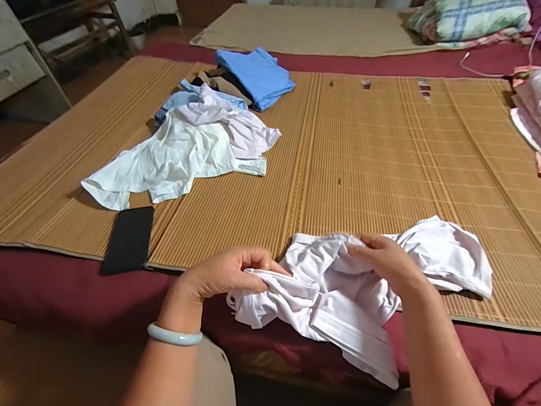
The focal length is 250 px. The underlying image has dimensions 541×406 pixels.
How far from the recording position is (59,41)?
1.63m

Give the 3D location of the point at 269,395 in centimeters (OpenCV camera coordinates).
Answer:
(-0.3, 52.5, 67.4)

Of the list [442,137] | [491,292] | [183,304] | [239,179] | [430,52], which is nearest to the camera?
[183,304]

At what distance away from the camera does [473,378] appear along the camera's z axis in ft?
0.95

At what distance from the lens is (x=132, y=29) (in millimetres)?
2179

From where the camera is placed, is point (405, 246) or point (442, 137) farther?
point (442, 137)

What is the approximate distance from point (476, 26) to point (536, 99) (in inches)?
23.24

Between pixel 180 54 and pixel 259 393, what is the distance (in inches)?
57.13

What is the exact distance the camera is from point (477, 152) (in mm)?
740

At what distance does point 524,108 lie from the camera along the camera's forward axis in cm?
84.1

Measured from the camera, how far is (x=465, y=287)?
44.2cm

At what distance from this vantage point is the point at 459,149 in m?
0.76

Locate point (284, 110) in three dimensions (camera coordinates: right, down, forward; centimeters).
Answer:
(5.1, -33.9, 90.3)

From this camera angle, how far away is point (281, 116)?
87.2 cm

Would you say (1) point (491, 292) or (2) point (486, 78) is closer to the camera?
(1) point (491, 292)

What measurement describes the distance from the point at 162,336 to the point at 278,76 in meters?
0.93

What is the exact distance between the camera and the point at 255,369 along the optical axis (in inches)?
20.15

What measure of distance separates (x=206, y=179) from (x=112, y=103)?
0.53m

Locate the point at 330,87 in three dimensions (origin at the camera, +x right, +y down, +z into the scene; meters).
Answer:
(0.245, -0.469, 1.009)

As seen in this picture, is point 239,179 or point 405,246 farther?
point 239,179

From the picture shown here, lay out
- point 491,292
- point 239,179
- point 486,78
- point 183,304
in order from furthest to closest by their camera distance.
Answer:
point 486,78
point 239,179
point 491,292
point 183,304

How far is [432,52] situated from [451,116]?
0.57 m

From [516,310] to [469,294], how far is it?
74 mm
